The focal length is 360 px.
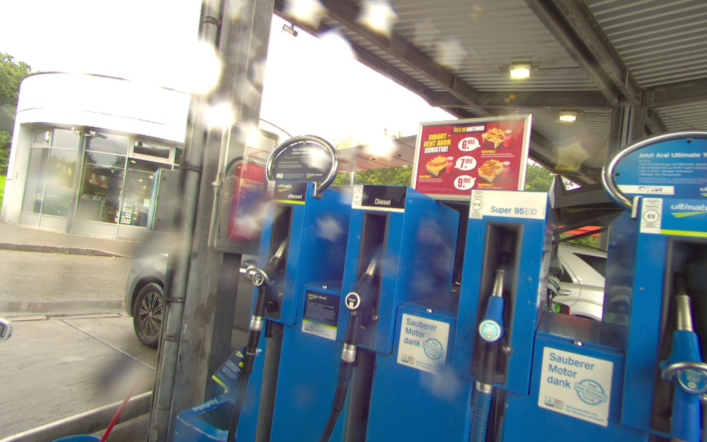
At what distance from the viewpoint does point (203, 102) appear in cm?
200

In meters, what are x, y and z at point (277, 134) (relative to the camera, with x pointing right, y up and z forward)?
(-0.42, 0.50, 1.95)

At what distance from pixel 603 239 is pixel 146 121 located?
1469 centimetres

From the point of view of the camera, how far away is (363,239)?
5.53 feet

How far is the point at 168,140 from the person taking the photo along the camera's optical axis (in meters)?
13.4

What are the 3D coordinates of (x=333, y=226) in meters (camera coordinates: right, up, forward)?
(-0.09, 0.02, 1.52)

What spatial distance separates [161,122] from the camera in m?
13.0

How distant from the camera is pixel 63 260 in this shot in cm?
835

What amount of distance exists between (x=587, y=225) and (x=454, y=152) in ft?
4.44

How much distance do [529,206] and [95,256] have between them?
11058 millimetres

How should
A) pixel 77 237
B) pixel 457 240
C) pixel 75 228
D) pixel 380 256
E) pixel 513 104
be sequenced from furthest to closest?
pixel 75 228, pixel 77 237, pixel 380 256, pixel 457 240, pixel 513 104

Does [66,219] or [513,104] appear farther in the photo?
[66,219]

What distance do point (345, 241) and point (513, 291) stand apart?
1.25m

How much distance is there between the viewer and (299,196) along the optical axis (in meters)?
1.38

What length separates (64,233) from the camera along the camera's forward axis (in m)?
12.8

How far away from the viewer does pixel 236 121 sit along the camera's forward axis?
78.3 inches

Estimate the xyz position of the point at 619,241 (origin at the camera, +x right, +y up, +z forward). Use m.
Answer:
(0.86, -0.03, 1.18)

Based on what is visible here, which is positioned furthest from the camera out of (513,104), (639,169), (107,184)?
(107,184)

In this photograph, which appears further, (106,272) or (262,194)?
(106,272)

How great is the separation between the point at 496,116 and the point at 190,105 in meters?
1.77

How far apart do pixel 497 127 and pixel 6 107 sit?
146 feet

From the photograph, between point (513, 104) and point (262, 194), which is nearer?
point (513, 104)

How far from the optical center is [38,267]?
23.4 feet
